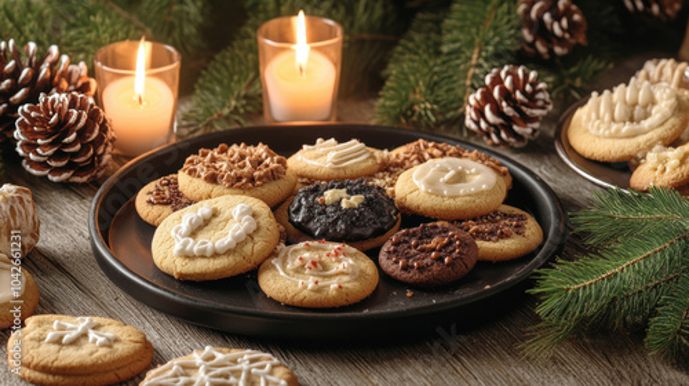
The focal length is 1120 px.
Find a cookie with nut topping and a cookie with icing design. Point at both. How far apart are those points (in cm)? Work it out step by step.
Cookie with nut topping: at (341, 214), depth ≈ 67.0 cm
Cookie with icing design: at (215, 239), depth ≈ 64.7 cm
Difference across the image ≈ 7.4 cm
Depth difference = 67.0 - 64.7 = 2.3 cm
Distance = sqrt(difference across the image^2 + depth difference^2) = sqrt(7.4^2 + 2.3^2) = 7.7 cm
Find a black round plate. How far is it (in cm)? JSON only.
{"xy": [245, 294], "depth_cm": 63.5}
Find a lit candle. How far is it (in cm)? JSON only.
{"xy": [139, 109], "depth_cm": 79.3}
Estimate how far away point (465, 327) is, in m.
0.624
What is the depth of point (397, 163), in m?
0.743
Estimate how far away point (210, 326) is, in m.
0.611
